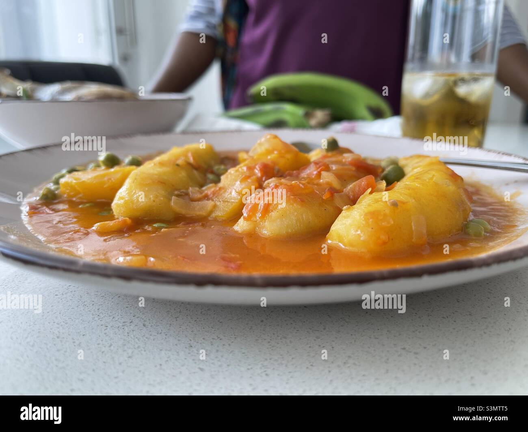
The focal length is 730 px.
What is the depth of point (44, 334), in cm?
36.5
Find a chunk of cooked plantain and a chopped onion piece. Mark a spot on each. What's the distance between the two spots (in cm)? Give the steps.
Chunk of cooked plantain: pixel (405, 211), depth ≈ 38.5 cm
Chopped onion piece: pixel (191, 207), depth ≈ 42.3 cm
Gap in the image plane ≈ 11.6 cm
Depth gap = 42.3 − 38.5 = 3.8 cm
Total distance = √(gap in the image plane² + depth gap²) = √(11.6² + 3.8²) = 12.2 cm
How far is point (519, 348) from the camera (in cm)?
35.7
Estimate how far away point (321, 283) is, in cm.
33.8
